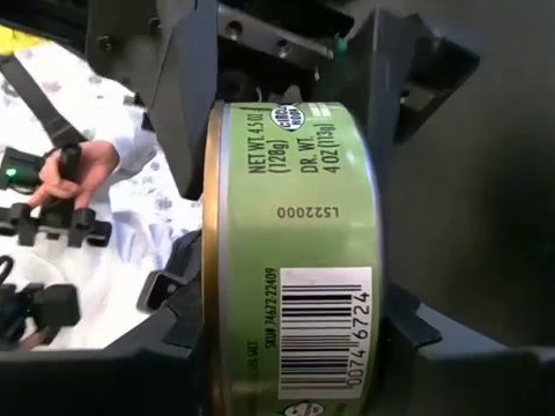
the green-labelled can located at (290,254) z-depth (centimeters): 7
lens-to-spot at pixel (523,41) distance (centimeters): 24
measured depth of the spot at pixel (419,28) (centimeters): 14
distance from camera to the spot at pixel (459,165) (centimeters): 23
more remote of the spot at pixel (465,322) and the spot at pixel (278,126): spot at pixel (465,322)
